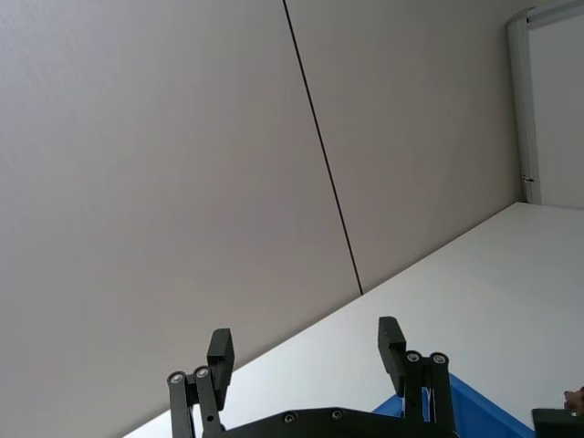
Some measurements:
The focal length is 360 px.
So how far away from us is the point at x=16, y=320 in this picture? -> 15 in
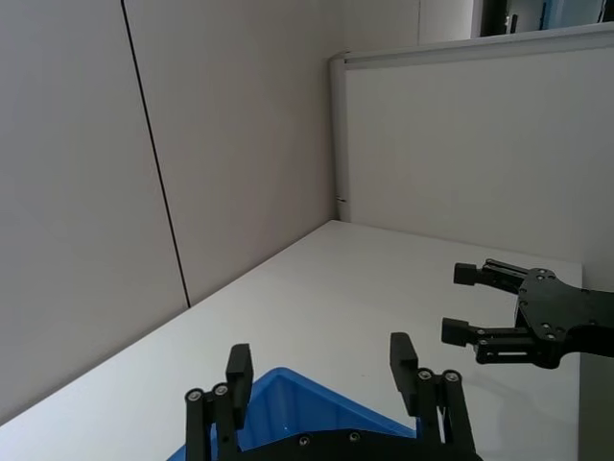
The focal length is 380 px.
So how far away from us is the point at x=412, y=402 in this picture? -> 6 in
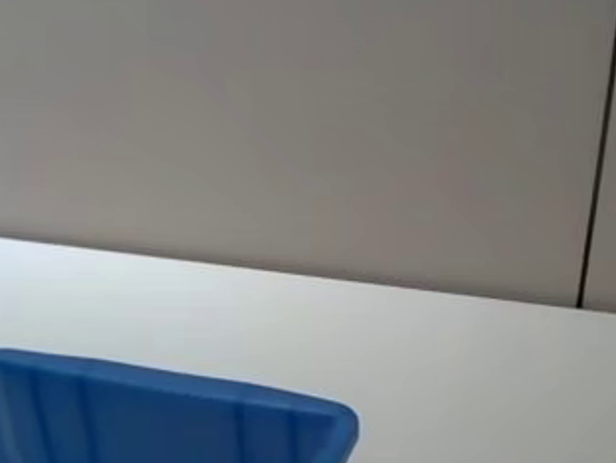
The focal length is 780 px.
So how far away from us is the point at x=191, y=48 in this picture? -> 22 in
